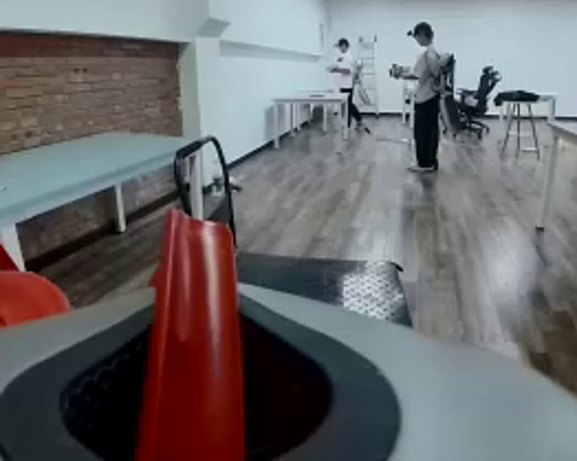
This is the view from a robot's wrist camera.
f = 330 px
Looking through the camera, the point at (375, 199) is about 2.92 meters away.
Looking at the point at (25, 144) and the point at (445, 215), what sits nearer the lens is the point at (25, 144).
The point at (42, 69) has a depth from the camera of 1.33 meters.
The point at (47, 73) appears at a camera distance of 1.37 meters.
